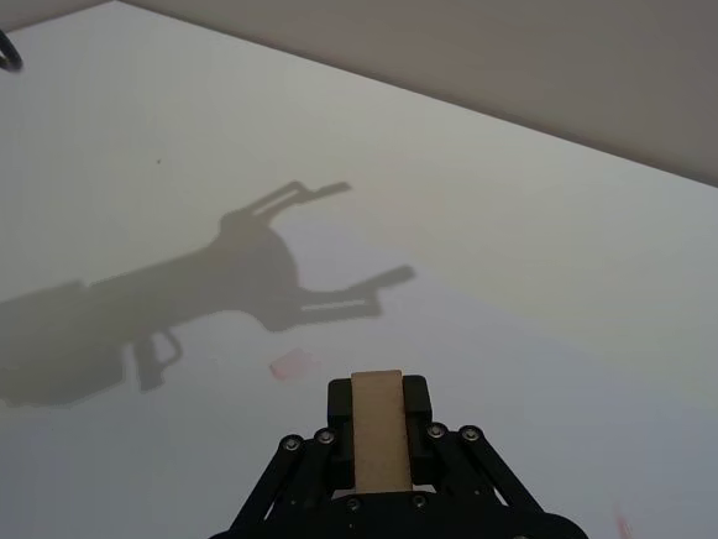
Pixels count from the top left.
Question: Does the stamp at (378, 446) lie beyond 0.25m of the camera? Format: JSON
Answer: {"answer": false}

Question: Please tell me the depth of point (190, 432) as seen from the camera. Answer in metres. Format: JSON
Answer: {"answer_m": 0.203}

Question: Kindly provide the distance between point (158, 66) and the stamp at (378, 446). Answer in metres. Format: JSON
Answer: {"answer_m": 0.440}

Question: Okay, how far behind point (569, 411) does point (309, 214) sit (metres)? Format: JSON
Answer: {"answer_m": 0.094}

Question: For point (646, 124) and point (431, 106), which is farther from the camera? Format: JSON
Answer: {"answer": "point (431, 106)"}

